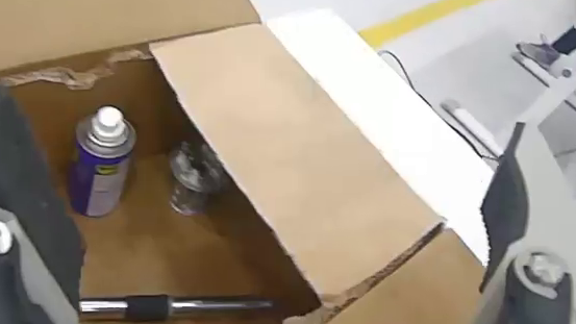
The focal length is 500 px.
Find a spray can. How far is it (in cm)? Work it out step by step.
Location: (98, 173)
Opposite edges: (76, 157), (128, 166)
Apparent span = √((128 - 76)² + (166 - 157)²) = 53 px
Actual span ≈ 4.0 cm
Depth = focal length × actual span / apparent span = 500 × 4.0 / 53 = 37.7 cm
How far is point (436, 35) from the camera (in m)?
2.207
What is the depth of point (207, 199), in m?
0.474
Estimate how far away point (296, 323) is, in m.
0.282
